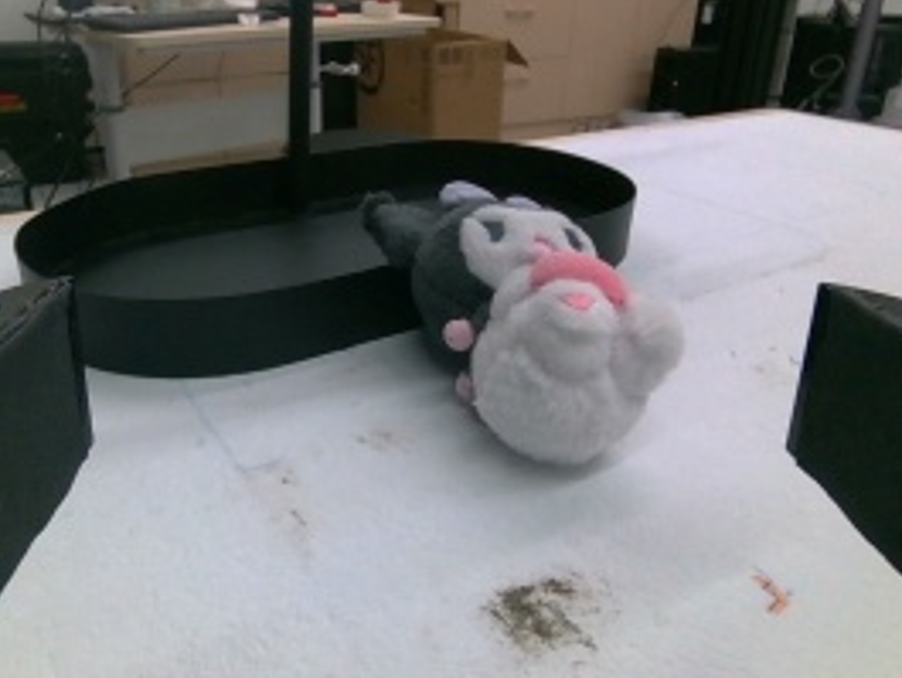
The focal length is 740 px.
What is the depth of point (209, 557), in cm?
17.8
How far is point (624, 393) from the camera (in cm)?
19.5
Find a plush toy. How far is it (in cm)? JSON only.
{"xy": [563, 345], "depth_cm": 18.6}
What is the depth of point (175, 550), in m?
0.18
